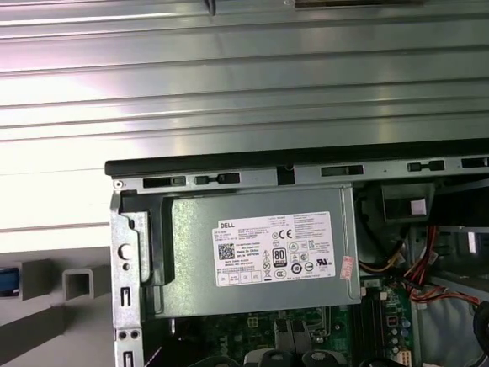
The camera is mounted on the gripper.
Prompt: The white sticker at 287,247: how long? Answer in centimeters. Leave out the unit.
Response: 7.8

